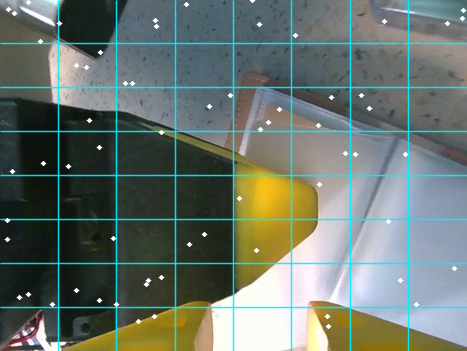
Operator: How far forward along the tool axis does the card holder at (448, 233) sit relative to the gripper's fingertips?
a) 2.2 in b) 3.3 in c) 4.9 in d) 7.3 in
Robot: a
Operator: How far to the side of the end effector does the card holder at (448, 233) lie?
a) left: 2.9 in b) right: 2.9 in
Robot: b
